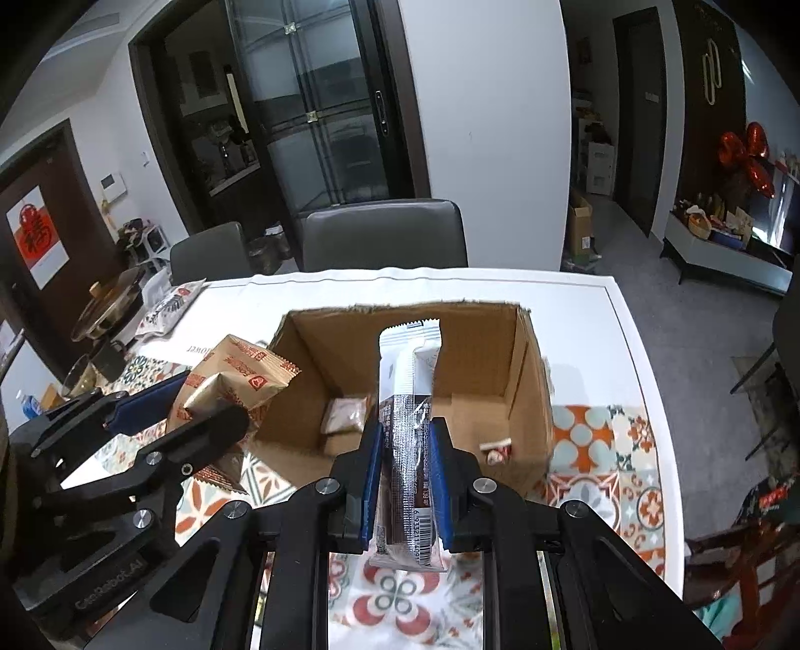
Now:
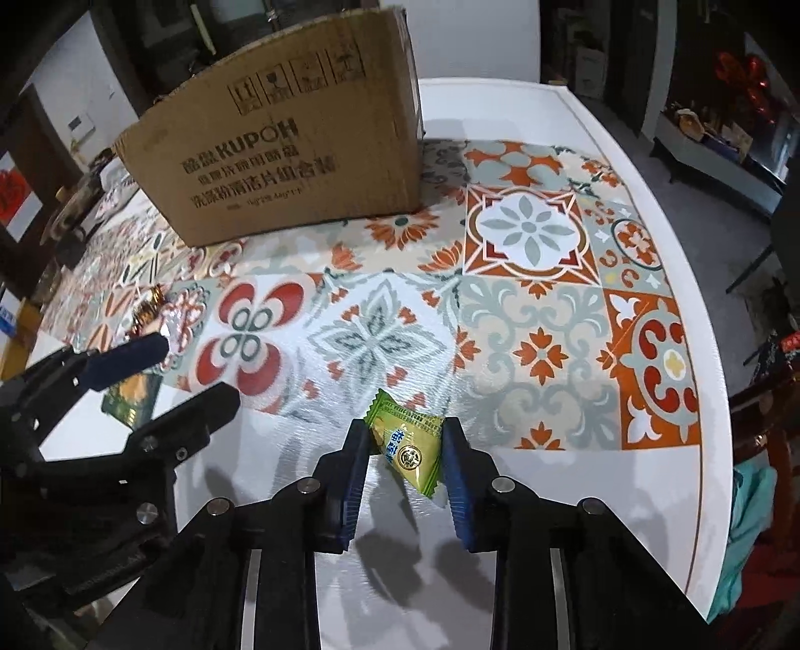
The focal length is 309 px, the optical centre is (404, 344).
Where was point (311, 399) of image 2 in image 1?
[455, 637]
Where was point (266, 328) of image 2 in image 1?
[414, 595]
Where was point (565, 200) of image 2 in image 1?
[612, 482]
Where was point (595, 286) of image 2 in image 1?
hidden
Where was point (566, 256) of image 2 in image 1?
hidden
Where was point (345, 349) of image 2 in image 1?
[474, 611]
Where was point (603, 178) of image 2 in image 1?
[641, 442]
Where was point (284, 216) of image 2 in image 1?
hidden
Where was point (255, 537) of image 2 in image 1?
on the gripper
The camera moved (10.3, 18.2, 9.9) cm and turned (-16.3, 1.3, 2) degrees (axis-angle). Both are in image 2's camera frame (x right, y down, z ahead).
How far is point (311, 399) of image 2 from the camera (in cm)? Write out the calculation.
In image 1: (455, 637)
Lens distortion: too large to triangulate
Estimated depth ≈ 16.2 cm
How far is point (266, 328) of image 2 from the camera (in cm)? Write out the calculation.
In image 1: (414, 595)
Lens distortion: too large to triangulate
Estimated depth ≈ 19.0 cm
